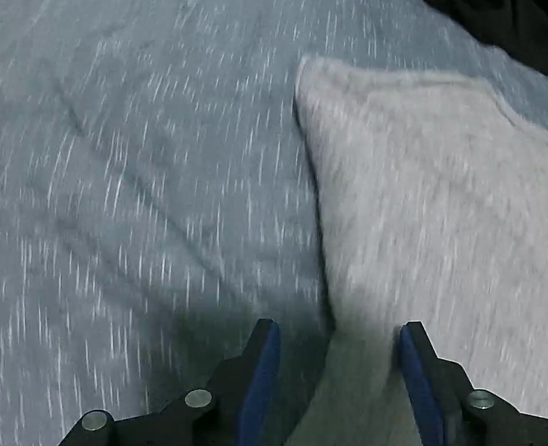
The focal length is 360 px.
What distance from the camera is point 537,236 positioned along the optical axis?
0.183 m

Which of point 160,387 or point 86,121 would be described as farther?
point 86,121

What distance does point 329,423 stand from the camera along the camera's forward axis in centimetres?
12.5

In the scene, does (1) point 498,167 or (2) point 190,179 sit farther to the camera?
(1) point 498,167

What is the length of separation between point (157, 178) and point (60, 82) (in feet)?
0.343

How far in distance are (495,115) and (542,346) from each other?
167mm

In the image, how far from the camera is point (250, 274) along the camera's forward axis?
0.508 feet

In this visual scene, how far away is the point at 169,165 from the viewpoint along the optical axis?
173mm

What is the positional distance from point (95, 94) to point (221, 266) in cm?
12.9

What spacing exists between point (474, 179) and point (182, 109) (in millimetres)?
171

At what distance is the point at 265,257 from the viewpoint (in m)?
0.160

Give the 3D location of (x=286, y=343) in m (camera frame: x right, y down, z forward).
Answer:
(0.004, 0.049, 0.145)

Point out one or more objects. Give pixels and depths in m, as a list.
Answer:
- light grey sweatshirt [485, 214]: 0.177 m
- blue bed cover [72, 125]: 0.174 m

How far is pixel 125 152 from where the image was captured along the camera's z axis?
0.172 meters

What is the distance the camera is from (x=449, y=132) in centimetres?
20.2

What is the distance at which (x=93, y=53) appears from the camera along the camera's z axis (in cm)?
20.0

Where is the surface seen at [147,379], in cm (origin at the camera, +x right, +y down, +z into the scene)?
(-5.2, 6.0, 12.9)

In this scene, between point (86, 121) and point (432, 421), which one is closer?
point (432, 421)
